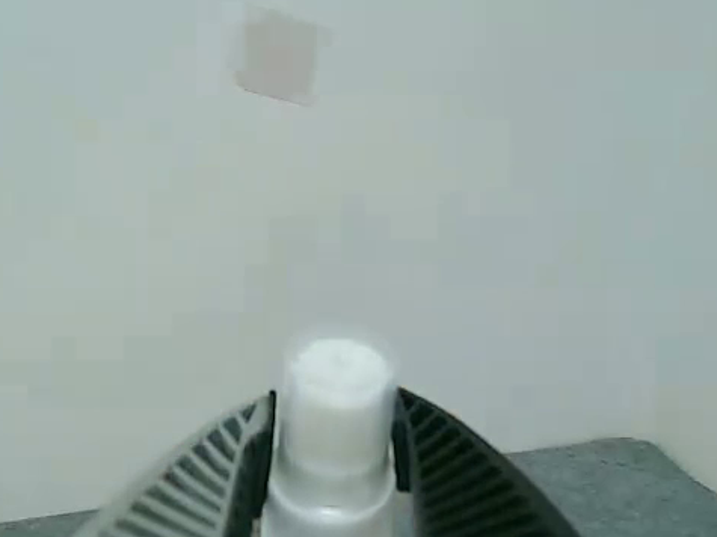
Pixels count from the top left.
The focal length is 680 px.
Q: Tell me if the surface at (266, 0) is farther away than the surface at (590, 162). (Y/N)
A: N
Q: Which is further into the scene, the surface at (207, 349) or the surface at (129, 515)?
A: The surface at (207, 349)
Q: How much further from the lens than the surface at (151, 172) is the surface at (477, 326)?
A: 19.7 centimetres
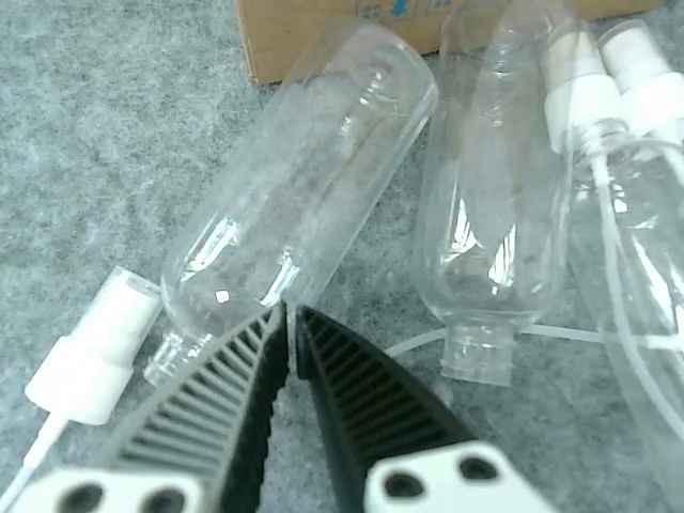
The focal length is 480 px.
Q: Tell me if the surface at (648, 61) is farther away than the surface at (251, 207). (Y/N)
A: Y
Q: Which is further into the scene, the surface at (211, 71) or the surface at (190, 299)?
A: The surface at (211, 71)
